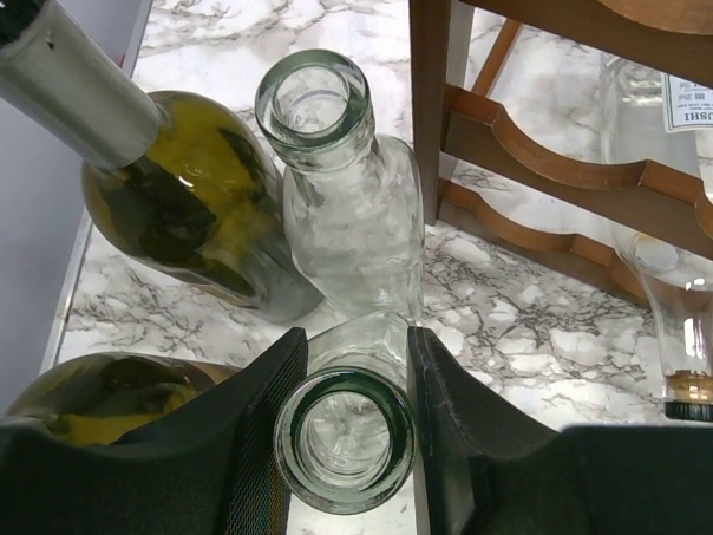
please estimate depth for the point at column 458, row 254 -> Around 37.5 centimeters
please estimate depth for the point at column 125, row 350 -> Around 39.1 centimeters
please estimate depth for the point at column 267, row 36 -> Around 44.2 centimeters
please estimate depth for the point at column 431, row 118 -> Around 23.3 centimeters
